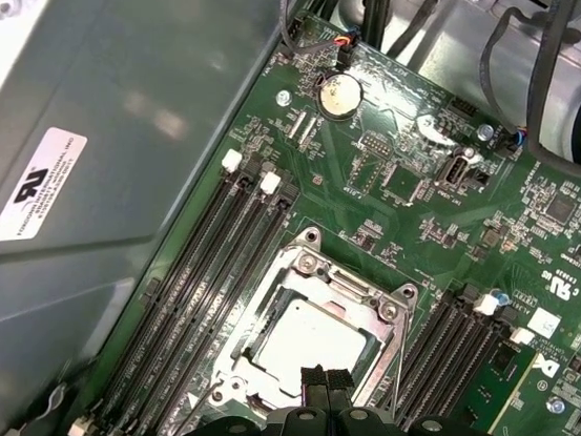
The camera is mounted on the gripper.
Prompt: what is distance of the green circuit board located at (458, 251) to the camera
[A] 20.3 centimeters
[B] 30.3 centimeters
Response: A

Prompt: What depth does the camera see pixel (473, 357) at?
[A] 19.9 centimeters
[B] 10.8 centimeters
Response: A

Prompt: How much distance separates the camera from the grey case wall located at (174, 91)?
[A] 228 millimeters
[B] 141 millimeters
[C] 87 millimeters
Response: B

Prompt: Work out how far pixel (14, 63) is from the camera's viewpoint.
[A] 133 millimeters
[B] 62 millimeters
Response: B

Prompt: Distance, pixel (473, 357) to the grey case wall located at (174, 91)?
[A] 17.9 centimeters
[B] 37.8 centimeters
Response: A

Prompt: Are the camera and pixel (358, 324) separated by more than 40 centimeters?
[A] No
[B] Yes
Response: A

